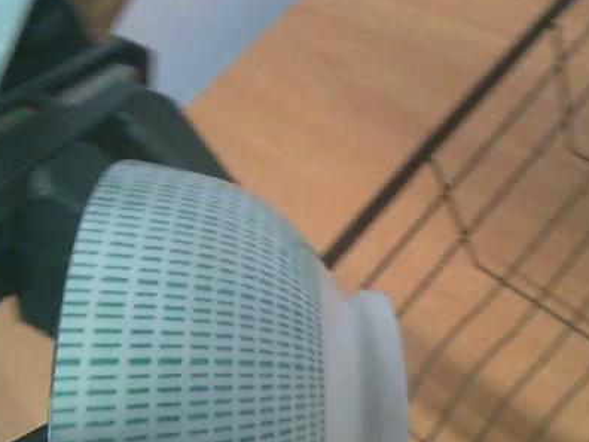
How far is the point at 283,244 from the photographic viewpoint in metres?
0.118

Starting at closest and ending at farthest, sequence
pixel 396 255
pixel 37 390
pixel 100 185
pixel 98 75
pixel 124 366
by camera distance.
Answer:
pixel 124 366 → pixel 100 185 → pixel 98 75 → pixel 396 255 → pixel 37 390

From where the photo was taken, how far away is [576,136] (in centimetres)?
45.7

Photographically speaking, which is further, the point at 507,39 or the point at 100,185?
the point at 507,39

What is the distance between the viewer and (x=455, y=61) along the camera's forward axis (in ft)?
1.816

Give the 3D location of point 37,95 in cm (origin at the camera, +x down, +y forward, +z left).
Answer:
(-3.4, 16.7, 6.9)

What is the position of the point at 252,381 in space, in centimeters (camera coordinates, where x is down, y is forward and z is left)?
(2.7, 9.7, 0.7)

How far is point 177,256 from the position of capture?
10.1 centimetres

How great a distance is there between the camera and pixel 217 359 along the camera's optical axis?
95 millimetres

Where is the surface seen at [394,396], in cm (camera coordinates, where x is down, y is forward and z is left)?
(3.8, 12.2, -2.2)

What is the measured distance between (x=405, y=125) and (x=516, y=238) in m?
0.160

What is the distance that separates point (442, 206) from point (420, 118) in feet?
0.332

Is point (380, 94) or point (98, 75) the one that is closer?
point (98, 75)

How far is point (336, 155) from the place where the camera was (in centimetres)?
55.0

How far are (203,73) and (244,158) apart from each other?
7.90 inches

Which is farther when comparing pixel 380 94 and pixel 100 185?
pixel 380 94

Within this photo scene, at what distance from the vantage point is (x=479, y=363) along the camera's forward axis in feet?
1.287

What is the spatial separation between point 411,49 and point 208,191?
0.514 m

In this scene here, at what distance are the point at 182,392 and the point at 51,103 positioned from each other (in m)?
0.106

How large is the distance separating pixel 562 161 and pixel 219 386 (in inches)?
16.87

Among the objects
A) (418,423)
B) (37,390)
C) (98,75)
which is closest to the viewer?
(98,75)

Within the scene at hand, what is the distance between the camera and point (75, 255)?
9.8cm

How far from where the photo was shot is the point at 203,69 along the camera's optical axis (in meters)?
0.743
